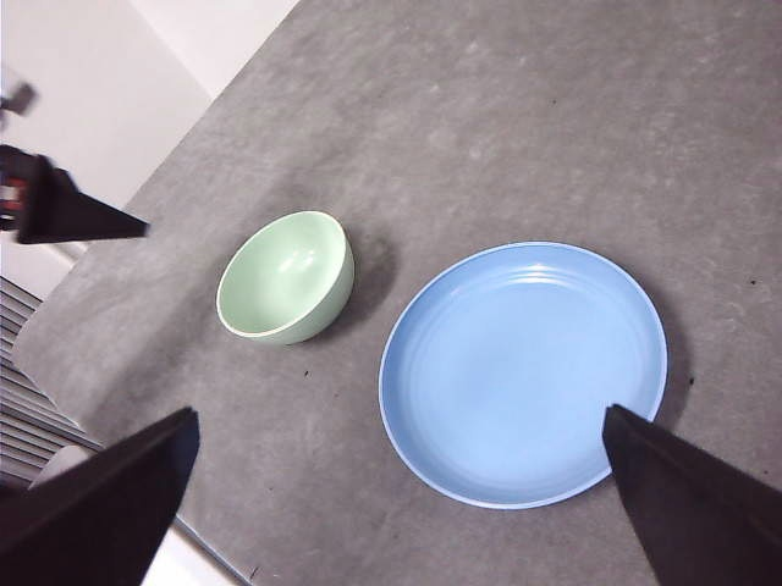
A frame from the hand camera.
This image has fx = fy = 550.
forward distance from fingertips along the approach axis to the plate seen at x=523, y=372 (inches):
9.5
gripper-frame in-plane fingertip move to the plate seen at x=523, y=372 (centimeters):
8.7 to the right, then 12.5 down
